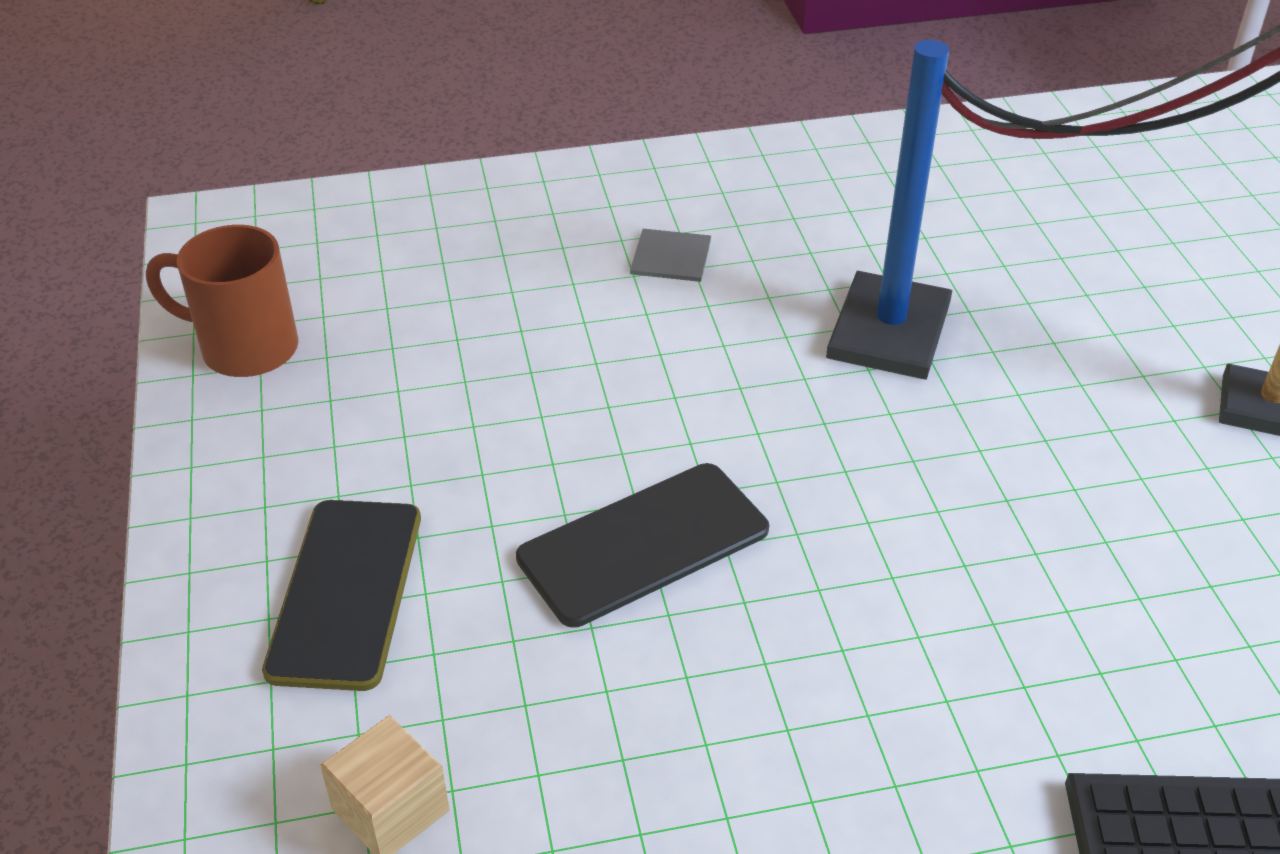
Operator: Could you estimate how far the block located at (385, 787) is from the camera?
Robot: 0.749 m.
Operator: Distance of the spot at pixel (287, 87) from the lens?
Robot: 2.511 m.
Operator: does the camera sit more than 0.7 m from the spot at pixel (191, 226)
Write 1 for yes and 0 for no.
Robot: 1
